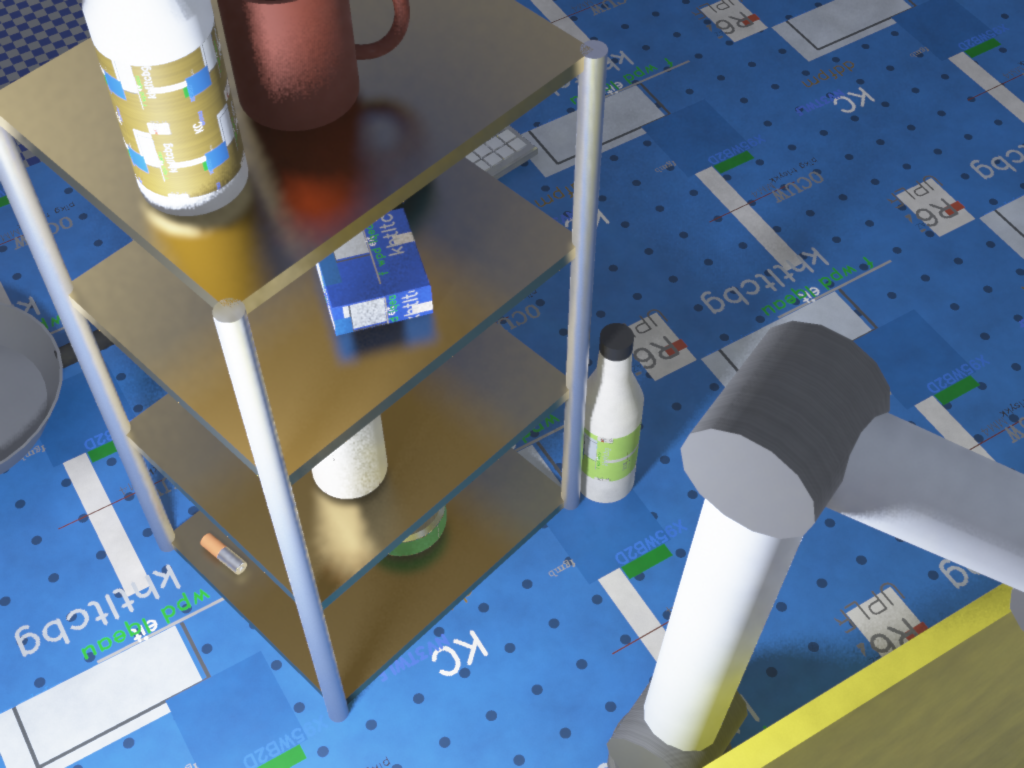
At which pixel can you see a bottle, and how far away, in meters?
(611, 419), 1.263 meters

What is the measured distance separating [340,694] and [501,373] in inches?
12.34

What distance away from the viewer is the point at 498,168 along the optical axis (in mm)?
1633

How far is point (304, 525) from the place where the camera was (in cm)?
113.4

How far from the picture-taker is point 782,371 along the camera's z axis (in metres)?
0.738

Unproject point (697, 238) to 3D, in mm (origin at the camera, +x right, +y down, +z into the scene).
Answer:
(212, -167, 1584)

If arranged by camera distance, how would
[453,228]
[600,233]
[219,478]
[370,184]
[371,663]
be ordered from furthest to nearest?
[600,233]
[371,663]
[219,478]
[453,228]
[370,184]

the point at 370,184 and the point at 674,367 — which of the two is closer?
the point at 370,184

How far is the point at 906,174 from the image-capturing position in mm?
1642

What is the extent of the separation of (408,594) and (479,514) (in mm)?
109

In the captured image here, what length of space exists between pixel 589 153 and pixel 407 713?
21.84 inches

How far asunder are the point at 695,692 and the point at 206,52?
1.835ft

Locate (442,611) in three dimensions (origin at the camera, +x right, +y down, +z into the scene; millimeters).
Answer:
(-65, 213, 1295)

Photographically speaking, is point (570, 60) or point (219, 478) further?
point (219, 478)

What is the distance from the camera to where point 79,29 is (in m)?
2.733

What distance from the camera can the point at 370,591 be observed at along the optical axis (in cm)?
130.7

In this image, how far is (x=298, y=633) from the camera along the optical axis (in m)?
1.282

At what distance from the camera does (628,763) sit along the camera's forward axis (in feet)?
3.724
